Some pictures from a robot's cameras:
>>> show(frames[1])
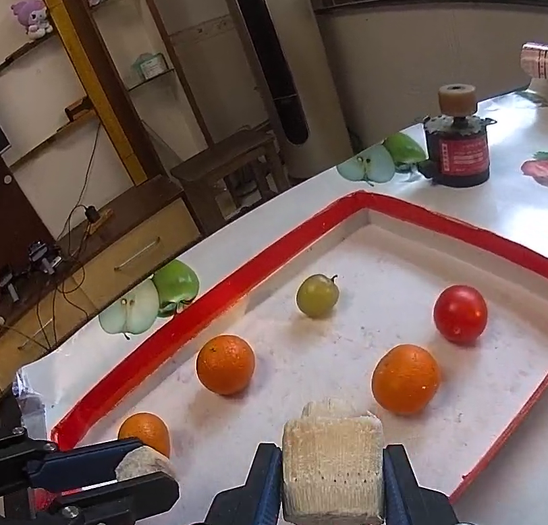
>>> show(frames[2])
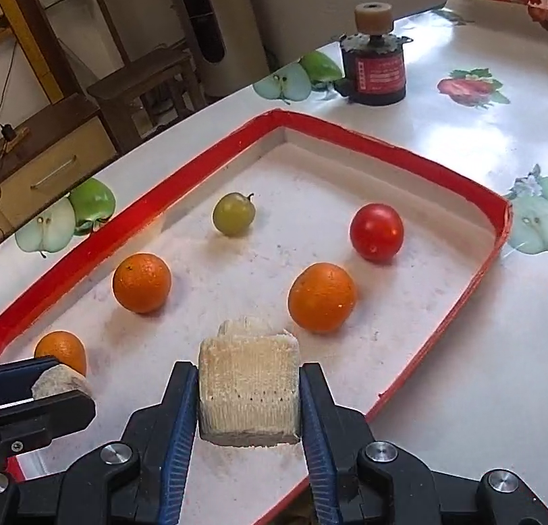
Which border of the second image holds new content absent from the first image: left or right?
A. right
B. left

A.

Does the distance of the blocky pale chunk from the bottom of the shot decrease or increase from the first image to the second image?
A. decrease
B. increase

B.

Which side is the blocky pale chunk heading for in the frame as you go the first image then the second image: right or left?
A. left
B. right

A.

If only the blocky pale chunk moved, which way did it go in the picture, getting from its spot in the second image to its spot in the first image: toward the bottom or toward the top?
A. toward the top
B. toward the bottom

B.

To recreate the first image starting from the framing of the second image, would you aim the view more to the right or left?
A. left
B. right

A.

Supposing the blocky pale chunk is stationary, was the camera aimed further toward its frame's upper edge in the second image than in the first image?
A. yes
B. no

B.

